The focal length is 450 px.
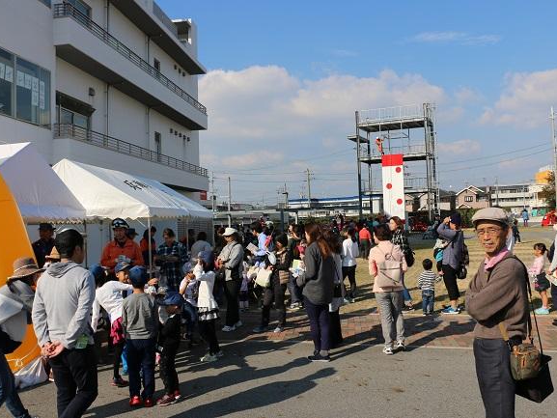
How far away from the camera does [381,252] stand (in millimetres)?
6530

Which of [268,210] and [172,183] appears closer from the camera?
[172,183]

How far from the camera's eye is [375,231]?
22.4ft

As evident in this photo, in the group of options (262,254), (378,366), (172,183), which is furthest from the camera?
(172,183)

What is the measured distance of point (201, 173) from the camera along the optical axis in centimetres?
3034

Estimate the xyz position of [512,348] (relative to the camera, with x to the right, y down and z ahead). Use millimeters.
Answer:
(1439, 862, 2759)

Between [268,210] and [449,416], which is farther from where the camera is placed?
[268,210]

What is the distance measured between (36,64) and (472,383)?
15.6m

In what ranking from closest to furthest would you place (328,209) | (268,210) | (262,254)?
(262,254), (268,210), (328,209)

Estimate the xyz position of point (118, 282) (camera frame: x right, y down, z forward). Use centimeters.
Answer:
(-209, 96, 596)

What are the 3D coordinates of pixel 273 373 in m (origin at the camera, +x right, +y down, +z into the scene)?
(-0.06, 2.08, 5.74)

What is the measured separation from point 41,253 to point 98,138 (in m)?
12.9

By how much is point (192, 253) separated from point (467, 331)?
231 inches

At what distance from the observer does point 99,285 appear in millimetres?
6134

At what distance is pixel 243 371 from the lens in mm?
5859

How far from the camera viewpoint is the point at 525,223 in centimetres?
4121

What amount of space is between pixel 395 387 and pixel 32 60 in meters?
14.9

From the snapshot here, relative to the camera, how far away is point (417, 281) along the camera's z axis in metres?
13.5

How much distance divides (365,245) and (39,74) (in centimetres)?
1352

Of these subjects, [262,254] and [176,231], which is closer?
[262,254]

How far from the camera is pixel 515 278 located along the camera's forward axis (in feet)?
9.11

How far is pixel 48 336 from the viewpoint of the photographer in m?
3.73

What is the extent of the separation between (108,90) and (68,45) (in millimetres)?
4523
